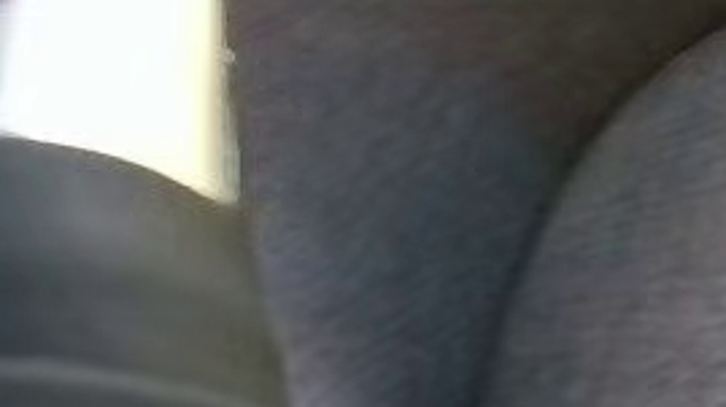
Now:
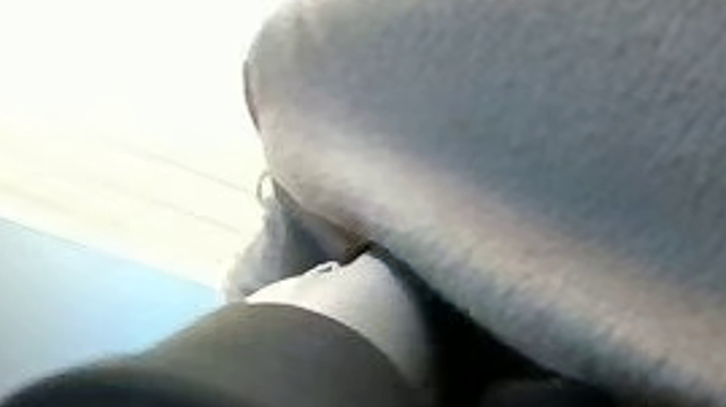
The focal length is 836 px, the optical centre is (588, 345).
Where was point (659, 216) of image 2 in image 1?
out of view
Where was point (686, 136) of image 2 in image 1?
out of view
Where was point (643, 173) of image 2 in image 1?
out of view
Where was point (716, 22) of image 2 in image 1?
out of view
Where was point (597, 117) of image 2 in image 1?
out of view
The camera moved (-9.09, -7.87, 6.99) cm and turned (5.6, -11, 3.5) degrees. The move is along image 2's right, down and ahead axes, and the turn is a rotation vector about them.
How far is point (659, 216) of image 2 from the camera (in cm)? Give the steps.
Same point in image 1: out of view, so can't triangulate
Depth by eye ≈ 9.7 cm
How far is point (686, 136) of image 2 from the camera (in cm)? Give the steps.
Same point in image 1: out of view, so can't triangulate
Depth by eye ≈ 9.6 cm
